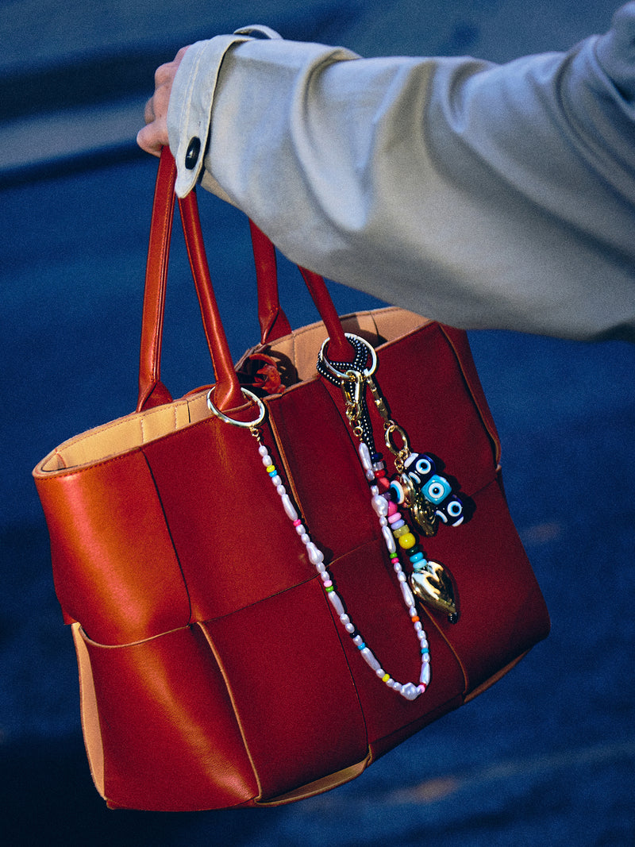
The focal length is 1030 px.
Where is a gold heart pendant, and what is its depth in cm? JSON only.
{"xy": [435, 589], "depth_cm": 86.2}
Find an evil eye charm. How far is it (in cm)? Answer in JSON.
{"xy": [434, 489], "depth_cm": 85.1}
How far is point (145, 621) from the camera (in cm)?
79.0
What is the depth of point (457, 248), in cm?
61.2
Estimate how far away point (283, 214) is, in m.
0.643
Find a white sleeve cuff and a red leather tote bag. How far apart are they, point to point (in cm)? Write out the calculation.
White sleeve cuff: pixel (198, 102), depth ≈ 67.6 cm
Red leather tote bag: pixel (282, 554), depth ≈ 82.1 cm
Gap in the image plane ≈ 31.9 cm
Depth gap = 82.1 - 67.6 = 14.5 cm
Total distance = sqrt(gap in the image plane^2 + depth gap^2) = sqrt(31.9^2 + 14.5^2) = 35.0 cm
